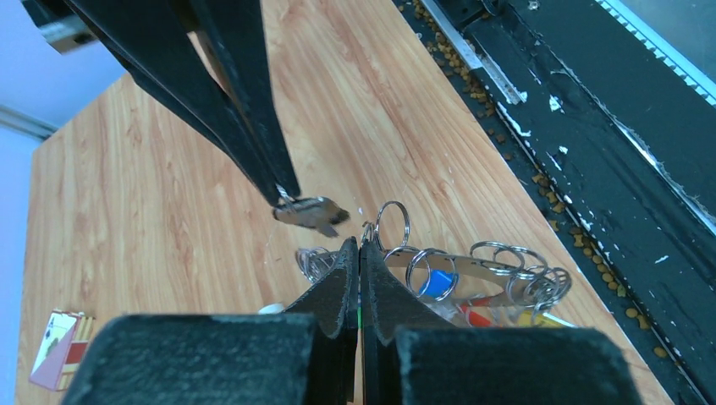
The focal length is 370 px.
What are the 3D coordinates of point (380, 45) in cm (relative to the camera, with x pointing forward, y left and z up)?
(41.7, -2.6, 18.0)

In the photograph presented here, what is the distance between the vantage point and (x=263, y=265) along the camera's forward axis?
393mm

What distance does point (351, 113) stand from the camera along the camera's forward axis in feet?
1.325

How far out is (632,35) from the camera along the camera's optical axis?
0.973ft

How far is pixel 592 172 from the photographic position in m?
0.282

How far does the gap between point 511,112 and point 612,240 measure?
0.135 metres

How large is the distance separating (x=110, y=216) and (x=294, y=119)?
0.330 meters

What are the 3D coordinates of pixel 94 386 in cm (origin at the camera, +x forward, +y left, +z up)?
(3.0, 2.1, -1.5)

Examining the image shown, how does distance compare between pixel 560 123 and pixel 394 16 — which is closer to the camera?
pixel 560 123

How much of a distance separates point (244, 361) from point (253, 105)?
0.329 ft

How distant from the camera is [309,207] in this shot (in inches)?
5.74

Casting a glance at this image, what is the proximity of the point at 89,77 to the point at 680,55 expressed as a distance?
2.883 ft

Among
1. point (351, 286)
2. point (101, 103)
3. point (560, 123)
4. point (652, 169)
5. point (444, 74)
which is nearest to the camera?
point (351, 286)

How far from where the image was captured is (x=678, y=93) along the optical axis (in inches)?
10.61

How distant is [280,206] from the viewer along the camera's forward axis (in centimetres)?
14.4

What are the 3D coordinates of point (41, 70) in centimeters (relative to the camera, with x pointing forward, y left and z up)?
(66.3, 56.8, 23.7)

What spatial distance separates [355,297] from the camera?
92 mm

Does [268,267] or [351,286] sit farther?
[268,267]

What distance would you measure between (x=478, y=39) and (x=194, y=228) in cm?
39.1

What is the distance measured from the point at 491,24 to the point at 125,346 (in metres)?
0.412

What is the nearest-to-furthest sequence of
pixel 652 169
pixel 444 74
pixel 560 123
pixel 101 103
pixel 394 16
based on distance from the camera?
pixel 652 169
pixel 560 123
pixel 444 74
pixel 394 16
pixel 101 103

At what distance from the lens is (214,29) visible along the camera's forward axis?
10.1 cm
